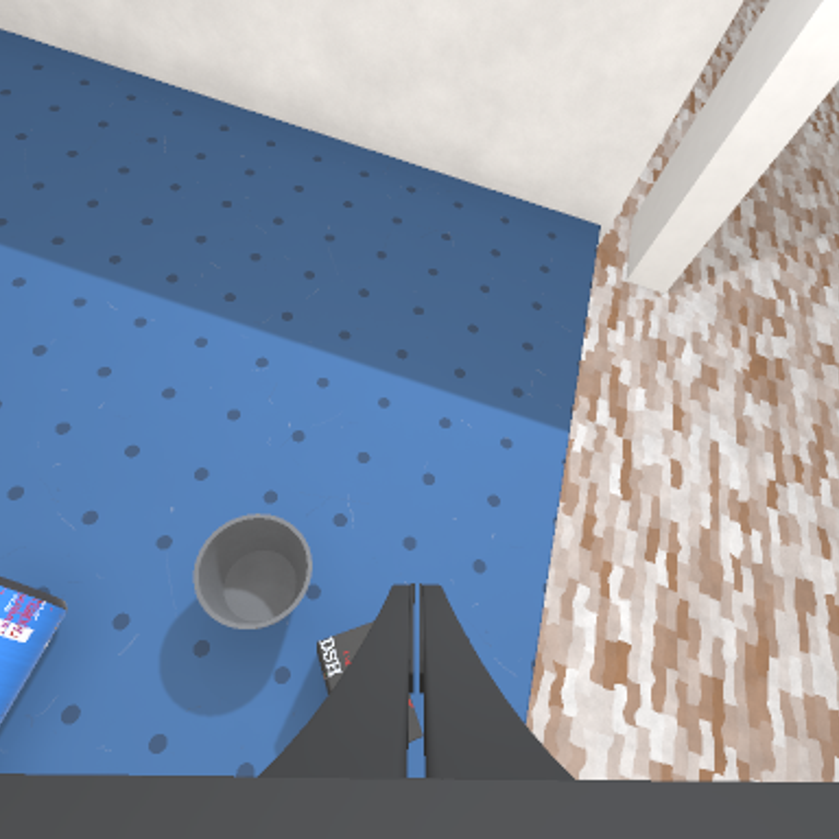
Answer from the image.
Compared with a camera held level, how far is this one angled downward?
59 degrees
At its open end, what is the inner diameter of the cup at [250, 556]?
2.7 in
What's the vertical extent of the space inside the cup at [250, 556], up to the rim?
1.9 in
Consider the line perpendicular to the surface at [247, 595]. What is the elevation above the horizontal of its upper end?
90 degrees
